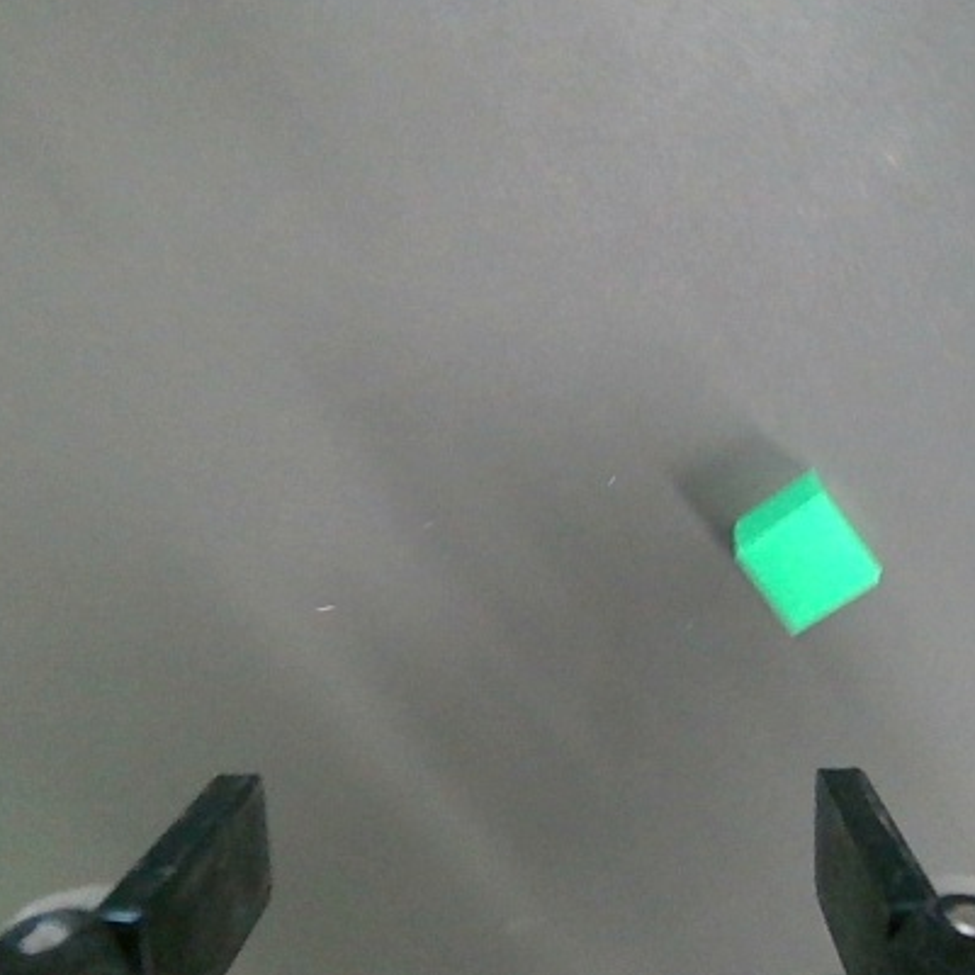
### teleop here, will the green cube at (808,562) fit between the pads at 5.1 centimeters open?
yes

